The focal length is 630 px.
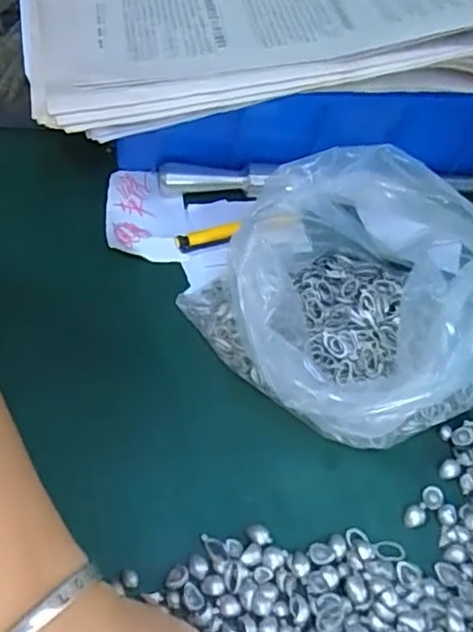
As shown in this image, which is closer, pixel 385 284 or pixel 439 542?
pixel 439 542

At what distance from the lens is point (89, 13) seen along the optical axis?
376 mm

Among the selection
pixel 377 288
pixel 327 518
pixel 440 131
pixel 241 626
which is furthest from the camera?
pixel 440 131

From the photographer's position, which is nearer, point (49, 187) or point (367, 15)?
point (367, 15)

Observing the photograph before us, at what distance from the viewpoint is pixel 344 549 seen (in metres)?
0.334

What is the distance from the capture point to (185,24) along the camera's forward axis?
0.371 metres

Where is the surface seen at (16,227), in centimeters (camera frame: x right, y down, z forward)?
(-13.5, -5.5, 37.5)

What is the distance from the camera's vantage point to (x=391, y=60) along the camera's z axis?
1.148ft

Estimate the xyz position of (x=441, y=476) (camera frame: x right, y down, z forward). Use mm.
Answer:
(111, 86, 364)

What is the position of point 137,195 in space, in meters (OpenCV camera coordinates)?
(-0.068, -0.084, 0.426)

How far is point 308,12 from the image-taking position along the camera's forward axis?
372mm

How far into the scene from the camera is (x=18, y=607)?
0.753 ft

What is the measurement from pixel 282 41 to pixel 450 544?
11.31 inches

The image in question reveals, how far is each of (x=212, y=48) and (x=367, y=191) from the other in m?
0.123

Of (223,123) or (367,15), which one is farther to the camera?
(223,123)

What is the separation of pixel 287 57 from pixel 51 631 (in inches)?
11.78

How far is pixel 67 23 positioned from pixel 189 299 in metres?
0.191

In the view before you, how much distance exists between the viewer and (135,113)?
13.25 inches

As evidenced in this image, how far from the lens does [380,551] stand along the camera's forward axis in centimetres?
34.0

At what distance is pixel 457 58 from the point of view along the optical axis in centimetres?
35.6

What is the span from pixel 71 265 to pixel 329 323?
161mm

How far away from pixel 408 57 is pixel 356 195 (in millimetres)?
81

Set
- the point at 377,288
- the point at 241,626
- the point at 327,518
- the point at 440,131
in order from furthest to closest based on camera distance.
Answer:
the point at 440,131
the point at 377,288
the point at 327,518
the point at 241,626
